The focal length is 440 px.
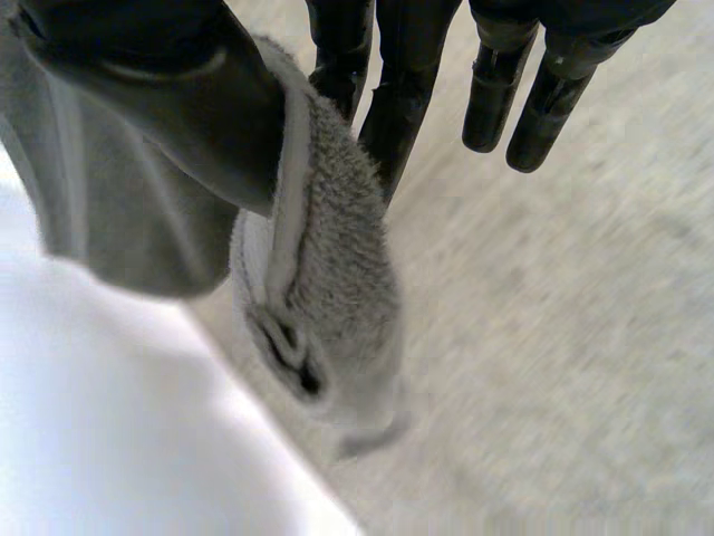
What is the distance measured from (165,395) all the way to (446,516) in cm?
39.2

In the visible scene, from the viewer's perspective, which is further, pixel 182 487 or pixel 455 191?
pixel 455 191

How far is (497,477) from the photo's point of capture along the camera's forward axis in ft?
1.815

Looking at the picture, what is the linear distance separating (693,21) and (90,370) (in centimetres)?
85.2

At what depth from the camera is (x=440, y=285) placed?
2.020 ft

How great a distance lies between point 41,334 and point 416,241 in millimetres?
477

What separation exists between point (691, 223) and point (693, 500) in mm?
314

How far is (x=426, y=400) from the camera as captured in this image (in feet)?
1.962

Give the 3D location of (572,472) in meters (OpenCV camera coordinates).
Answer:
(0.265, 0.252, 0.526)

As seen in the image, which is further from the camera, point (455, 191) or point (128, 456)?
point (455, 191)

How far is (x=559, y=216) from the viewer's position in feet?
1.888

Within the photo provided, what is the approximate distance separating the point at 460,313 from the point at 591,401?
0.189 m

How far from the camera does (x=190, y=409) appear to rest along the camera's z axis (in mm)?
559

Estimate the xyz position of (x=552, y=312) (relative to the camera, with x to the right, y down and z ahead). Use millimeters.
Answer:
(255, 61, 560)

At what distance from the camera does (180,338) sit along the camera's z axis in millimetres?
672

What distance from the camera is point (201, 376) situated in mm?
633

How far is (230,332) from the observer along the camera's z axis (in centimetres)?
72.2

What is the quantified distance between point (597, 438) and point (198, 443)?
47.7cm

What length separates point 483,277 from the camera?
0.597 meters

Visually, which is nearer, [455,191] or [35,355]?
[35,355]

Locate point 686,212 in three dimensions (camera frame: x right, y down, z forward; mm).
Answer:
(403, -62, 526)
